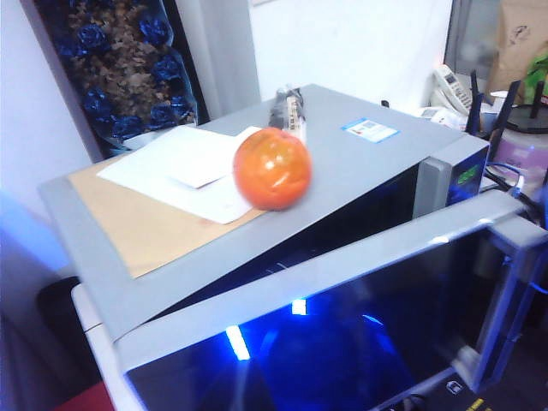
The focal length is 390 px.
Input: how far in front of the tool tip is the small shiny orange, along the approach
Measure in cm. Leave out the unit.
Output: 25.6
